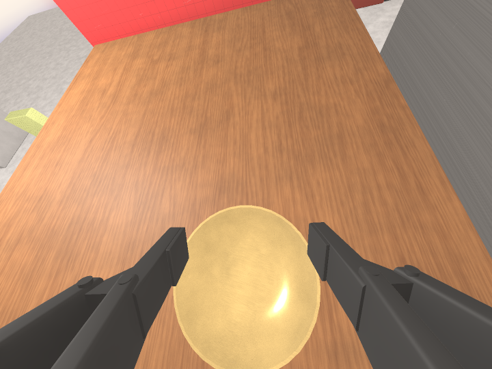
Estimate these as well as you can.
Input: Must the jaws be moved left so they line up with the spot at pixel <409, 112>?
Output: nope
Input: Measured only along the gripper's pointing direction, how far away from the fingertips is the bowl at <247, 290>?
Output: 9.0 cm
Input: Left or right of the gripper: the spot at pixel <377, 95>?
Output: right
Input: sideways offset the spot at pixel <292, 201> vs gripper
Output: right 7.4 cm
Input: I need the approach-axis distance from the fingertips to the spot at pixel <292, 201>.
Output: 16.0 cm
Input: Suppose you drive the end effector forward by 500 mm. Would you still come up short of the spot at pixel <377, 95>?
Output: nope
